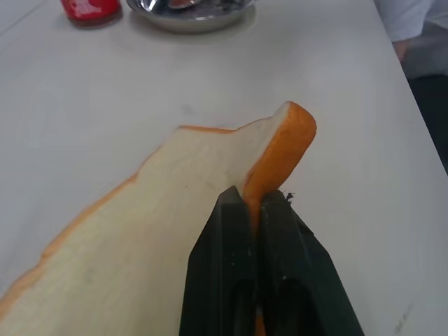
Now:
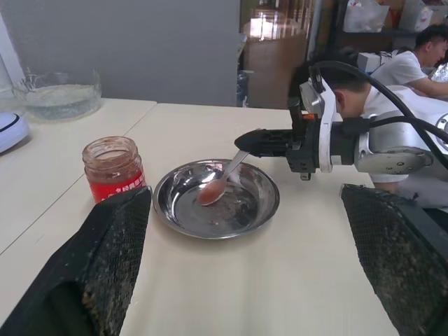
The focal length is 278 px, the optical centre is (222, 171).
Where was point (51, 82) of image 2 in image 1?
out of view
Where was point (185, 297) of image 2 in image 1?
[159, 75]
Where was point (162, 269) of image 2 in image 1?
[137, 59]
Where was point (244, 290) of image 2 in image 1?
[219, 70]
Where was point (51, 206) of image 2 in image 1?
[20, 21]
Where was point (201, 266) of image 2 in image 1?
[177, 55]
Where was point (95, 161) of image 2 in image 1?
out of view
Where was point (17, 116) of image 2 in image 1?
out of view
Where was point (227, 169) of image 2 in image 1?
out of view
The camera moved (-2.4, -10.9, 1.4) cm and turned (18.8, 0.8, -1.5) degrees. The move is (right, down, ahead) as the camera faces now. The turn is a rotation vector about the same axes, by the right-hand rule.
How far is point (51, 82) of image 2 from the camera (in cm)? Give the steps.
Same point in image 1: out of view, so can't triangulate
Depth ≈ 63.4 cm
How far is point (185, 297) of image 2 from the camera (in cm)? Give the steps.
Same point in image 1: (159, 75)
Lens distortion: small
With the camera's turn undone = (159, 75) rotated by (-18.8, -0.8, 1.5) degrees = (160, 168)
Disparity in y = 168 - 297 = -129 px
Pixels from centre = 168 - 171 = -3 px
Depth = (focal length × move down - pixels from centre × move ahead) / disparity = (278 × (-10.9) - (-3) × 1.4) / (-129) = (-3030.2 - (-4.2)) / (-129) = -3026 / (-129) = 23.5 cm
